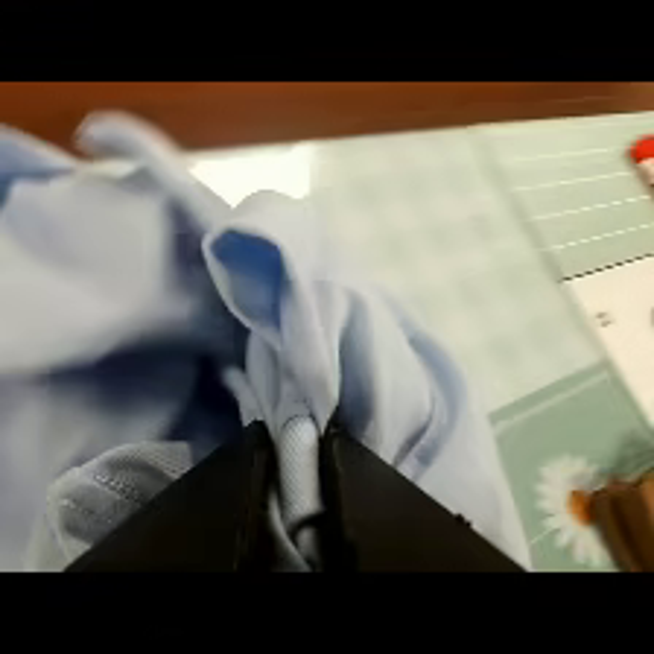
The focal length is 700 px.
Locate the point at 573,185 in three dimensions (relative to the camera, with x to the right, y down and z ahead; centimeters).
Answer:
(40.2, -22.9, 104.9)

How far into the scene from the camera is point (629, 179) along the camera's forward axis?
1134mm

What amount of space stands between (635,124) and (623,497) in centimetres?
78.8

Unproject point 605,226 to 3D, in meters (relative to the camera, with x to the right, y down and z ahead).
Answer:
(0.444, -0.165, 1.033)

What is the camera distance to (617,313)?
94.0cm

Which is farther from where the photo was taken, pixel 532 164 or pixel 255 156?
pixel 532 164

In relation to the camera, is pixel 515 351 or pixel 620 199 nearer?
pixel 515 351

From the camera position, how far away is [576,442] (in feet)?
2.585

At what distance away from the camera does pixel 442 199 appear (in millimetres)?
890

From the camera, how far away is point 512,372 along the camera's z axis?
796 mm

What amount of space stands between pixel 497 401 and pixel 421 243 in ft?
0.675

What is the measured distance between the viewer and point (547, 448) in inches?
30.08

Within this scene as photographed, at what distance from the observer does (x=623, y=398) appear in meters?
0.860

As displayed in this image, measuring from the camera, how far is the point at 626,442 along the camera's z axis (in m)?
0.824

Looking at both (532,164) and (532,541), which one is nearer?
(532,541)

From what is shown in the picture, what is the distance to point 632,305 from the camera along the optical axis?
3.165ft

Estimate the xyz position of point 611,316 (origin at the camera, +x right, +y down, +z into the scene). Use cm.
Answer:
(40.8, -2.9, 93.2)

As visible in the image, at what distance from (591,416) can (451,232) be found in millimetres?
275

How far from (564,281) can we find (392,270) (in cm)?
27.8

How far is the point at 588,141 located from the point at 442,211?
41.5 centimetres

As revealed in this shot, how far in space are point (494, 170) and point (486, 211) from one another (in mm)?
90
